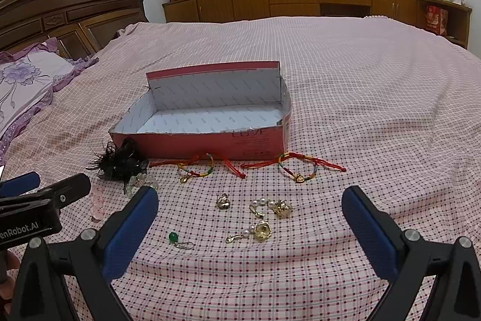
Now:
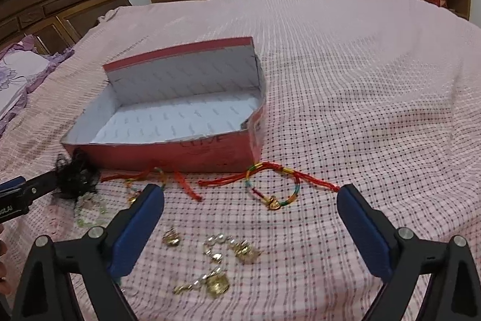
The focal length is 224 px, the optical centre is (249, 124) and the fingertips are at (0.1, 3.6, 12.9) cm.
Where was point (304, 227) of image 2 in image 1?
[322, 194]
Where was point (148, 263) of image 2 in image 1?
[203, 222]
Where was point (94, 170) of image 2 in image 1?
[142, 158]
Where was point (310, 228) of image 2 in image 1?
[326, 194]
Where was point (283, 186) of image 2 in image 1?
[305, 168]
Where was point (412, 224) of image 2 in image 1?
[398, 190]
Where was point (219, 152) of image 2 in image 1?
[259, 142]
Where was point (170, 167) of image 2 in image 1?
[218, 155]
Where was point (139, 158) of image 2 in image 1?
[190, 146]
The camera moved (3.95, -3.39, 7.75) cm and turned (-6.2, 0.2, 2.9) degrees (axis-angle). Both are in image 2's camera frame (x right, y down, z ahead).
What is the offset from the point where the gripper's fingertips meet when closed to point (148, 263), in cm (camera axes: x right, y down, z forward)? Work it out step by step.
Match in image 1: (203, 222)
Lens distortion: too large to triangulate
Estimated depth ≈ 14.4 cm
Right of the camera ≈ -8.3 cm
Down from the camera ≈ 11.4 cm
From the fingertips = (right, down, depth) − fingertips = (-8.3, 11.4, 14.4) − (0.1, 3.6, 12.9) = (-8.4, 7.8, 1.5) cm
Between the fingers? no
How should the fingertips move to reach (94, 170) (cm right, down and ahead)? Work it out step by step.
Match in image 1: (142, 158)
Lens distortion: too large to triangulate
Estimated depth ≈ 23.4 cm
Right of the camera ≈ -19.9 cm
Down from the camera ≈ 6.0 cm
From the fingertips = (right, down, depth) − fingertips = (-19.9, 6.0, 23.4) − (0.1, 3.6, 12.9) = (-20.0, 2.4, 10.5) cm
Between the fingers? no
